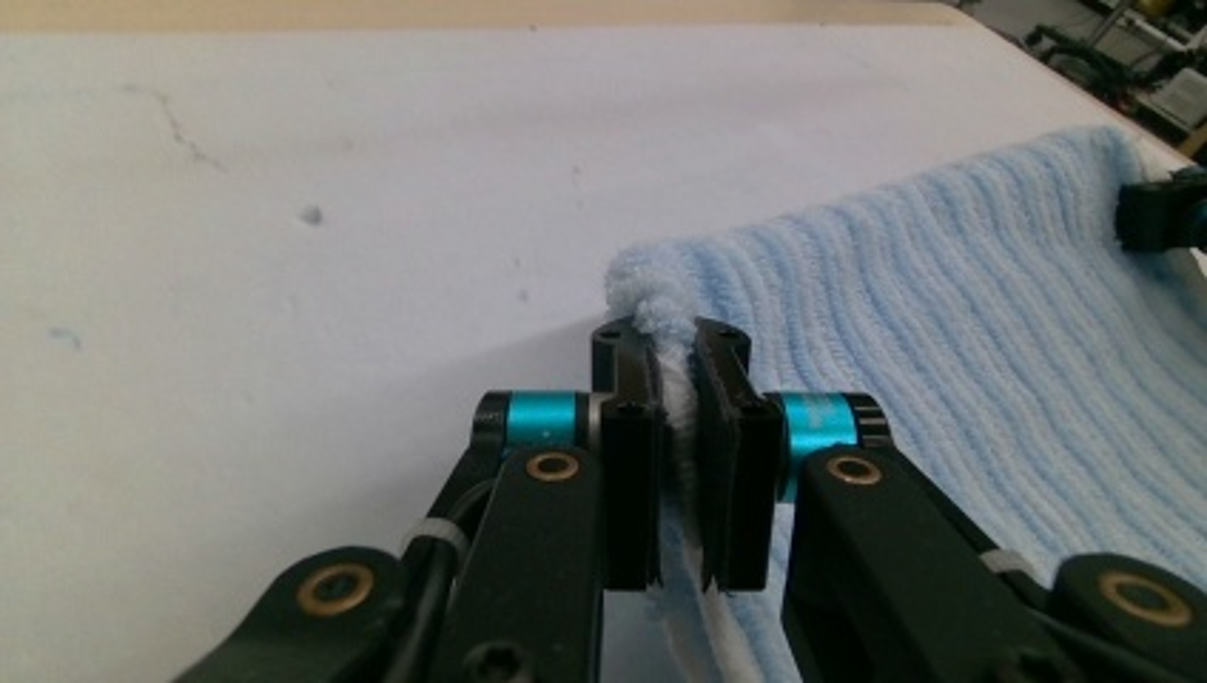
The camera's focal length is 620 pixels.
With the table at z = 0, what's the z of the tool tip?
I'd estimate 3.5 cm.

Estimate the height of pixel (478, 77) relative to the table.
It's 0.0 cm up.

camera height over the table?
The camera is at 12.1 cm.

